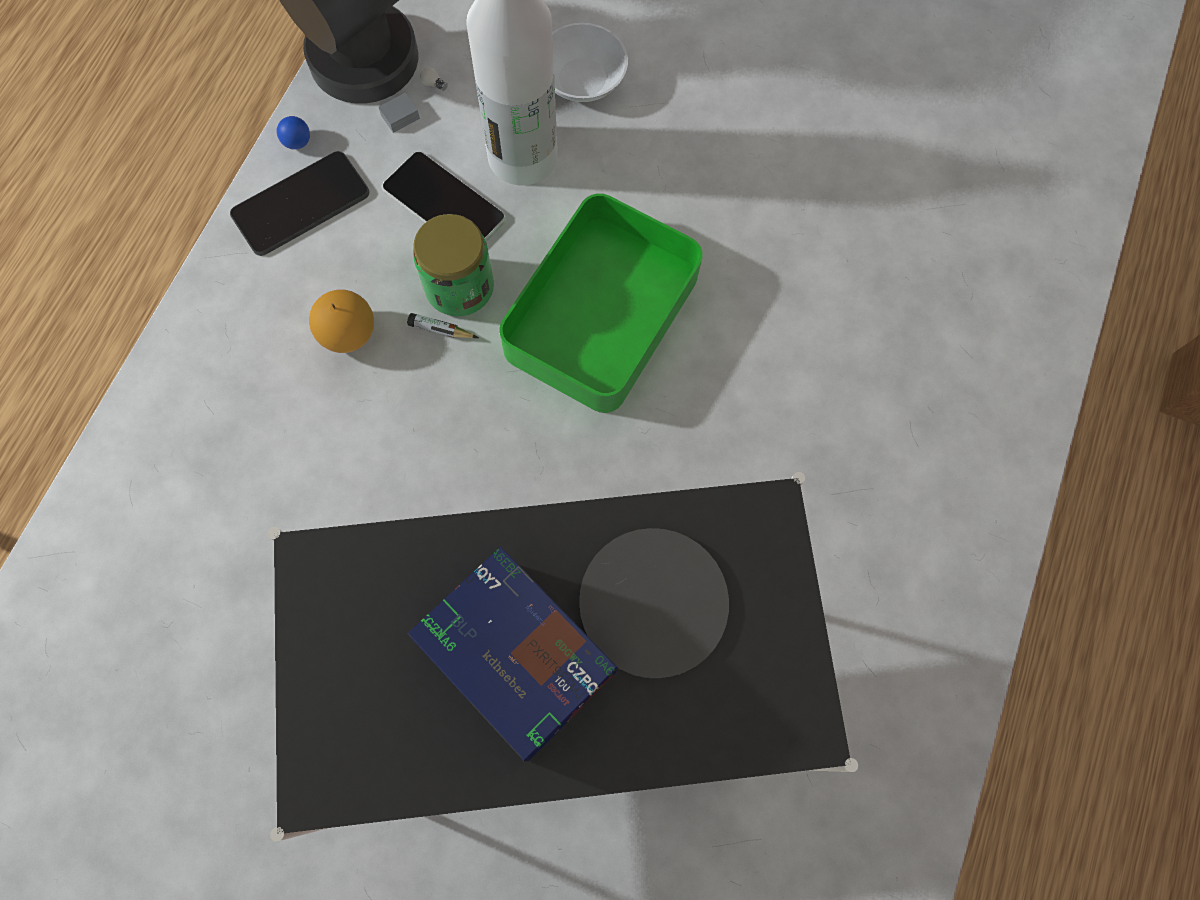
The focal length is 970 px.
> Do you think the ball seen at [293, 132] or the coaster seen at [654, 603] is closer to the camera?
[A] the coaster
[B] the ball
[A]
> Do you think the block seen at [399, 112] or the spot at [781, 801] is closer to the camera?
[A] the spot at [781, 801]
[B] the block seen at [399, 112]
[A]
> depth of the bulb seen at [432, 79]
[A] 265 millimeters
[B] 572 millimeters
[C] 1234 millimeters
[C]
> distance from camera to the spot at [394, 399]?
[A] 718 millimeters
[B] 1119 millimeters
[B]
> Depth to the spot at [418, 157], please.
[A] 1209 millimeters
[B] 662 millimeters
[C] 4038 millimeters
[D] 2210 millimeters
[A]
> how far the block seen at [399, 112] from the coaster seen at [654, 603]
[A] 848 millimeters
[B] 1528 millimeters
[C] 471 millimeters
[A]
